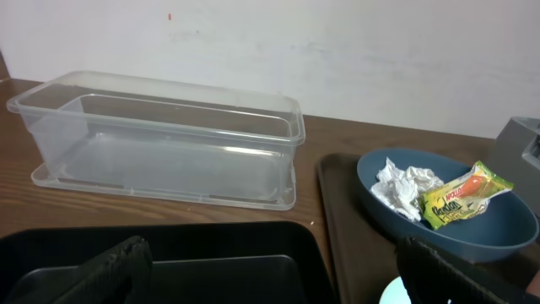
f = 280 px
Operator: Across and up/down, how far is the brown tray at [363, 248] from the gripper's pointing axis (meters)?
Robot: The in-plane displacement from the gripper axis to the brown tray at [363, 248] amounts to 0.105 meters to the right and 0.164 meters down.
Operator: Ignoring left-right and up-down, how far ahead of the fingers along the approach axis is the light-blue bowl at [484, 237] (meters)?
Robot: I'd say 0.179 meters.
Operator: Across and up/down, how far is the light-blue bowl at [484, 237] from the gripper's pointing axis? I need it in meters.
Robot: Shift 0.258 meters to the right and 0.164 meters down.
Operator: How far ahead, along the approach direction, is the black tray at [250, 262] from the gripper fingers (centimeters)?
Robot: 13.2 centimeters.
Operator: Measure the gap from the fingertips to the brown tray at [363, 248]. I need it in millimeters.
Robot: 254 millimeters, roughly.
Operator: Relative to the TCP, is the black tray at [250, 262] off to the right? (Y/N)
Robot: N
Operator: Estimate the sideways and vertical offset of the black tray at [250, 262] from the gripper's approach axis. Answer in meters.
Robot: The in-plane displacement from the gripper axis to the black tray at [250, 262] amounts to 0.022 meters to the left and 0.152 meters down.
